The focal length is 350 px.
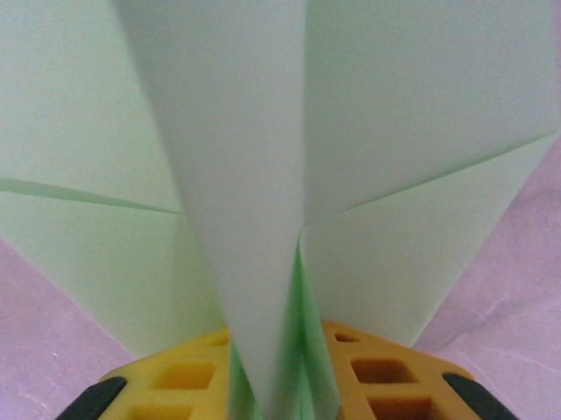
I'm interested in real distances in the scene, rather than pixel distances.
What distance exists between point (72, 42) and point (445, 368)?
10.0 cm

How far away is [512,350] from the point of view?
0.299ft

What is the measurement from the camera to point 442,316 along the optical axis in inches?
3.49

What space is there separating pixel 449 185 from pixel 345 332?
42mm

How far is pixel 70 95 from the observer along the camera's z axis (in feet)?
0.251

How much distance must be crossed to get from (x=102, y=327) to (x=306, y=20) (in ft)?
0.311

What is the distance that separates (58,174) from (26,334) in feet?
0.172

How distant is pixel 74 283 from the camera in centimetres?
9.1

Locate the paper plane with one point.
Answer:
[237, 157]

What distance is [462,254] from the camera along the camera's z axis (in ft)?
0.270

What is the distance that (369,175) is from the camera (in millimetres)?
79

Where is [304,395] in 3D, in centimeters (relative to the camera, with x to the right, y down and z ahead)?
(0.8, 5.0, 9.2)

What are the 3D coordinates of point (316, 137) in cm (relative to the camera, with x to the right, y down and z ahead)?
(0.9, -1.7, 7.9)

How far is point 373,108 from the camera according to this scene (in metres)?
0.074

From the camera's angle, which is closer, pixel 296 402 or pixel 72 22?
pixel 72 22

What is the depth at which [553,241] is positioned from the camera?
0.260ft
